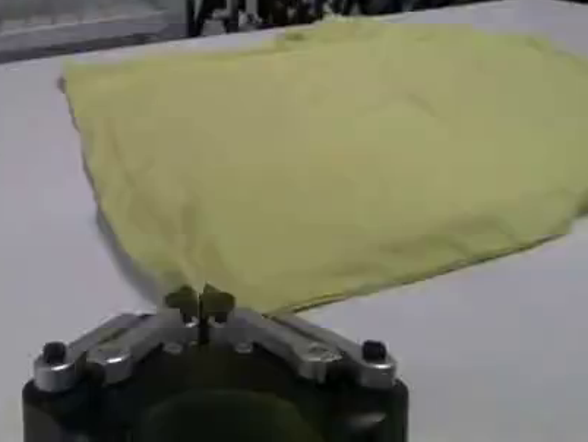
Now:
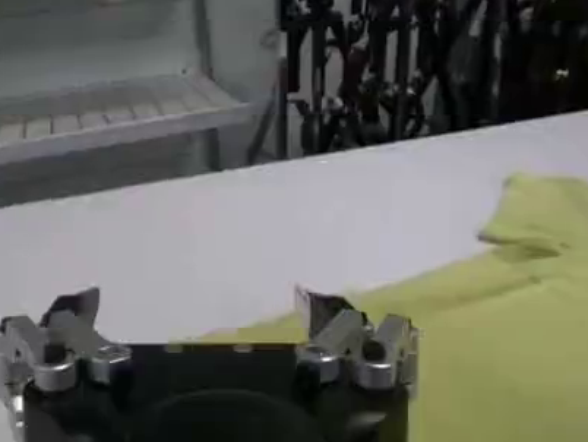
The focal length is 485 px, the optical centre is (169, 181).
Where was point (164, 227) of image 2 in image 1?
[33, 86]
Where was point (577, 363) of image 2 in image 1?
[302, 151]
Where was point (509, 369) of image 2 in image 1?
[252, 156]
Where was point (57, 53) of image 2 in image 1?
out of view
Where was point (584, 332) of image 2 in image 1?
[321, 136]
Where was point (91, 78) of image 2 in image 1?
out of view
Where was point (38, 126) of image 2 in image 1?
out of view
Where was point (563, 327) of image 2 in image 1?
[309, 133]
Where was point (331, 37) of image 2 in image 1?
out of view
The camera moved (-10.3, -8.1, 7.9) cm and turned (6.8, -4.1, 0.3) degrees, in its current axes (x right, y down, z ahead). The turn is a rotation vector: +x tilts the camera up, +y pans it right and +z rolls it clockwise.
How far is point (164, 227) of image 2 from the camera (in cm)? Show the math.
Match in image 1: (33, 86)
Lens distortion: small
Corrected for the turn = (33, 86) rotated by (-6.8, 4.1, -0.3) degrees = (71, 146)
Disparity in x = 71 - 164 = -93 px
Pixels from centre = 71 - 169 = -98 px
Depth = (focal length * move right - pixels from centre * move ahead) / disparity = (485 * (-10.3) - (-98) * 7.9) / (-93) = (-4995.5 - (-774.2)) / (-93) = -4221.3 / (-93) = 45.4 cm
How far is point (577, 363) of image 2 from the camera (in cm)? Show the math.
Match in image 1: (302, 151)
Lens distortion: small
Corrected for the turn = (302, 151) rotated by (-6.8, 4.1, -0.3) degrees = (340, 208)
Disparity in x = 340 - 577 = -237 px
Pixels from centre = 340 - 169 = 171 px
Depth = (focal length * move right - pixels from centre * move ahead) / disparity = (485 * (-10.3) - 171 * 7.9) / (-237) = (-4995.5 - 1350.9) / (-237) = -6346.4 / (-237) = 26.8 cm
